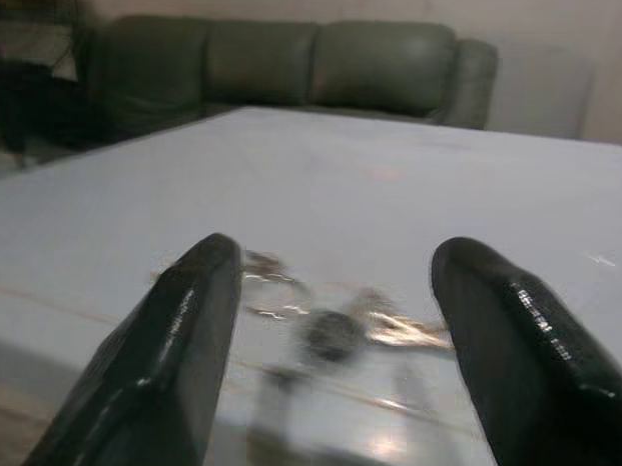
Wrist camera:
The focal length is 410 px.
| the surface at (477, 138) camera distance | 812 mm |
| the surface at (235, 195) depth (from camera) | 420 mm |
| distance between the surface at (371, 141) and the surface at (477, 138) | 235 mm |
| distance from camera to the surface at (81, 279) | 267 mm |
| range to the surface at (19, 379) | 209 mm |
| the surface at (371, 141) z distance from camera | 741 mm |
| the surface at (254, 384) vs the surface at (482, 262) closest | the surface at (482, 262) |
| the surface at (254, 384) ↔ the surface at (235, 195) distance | 255 mm |
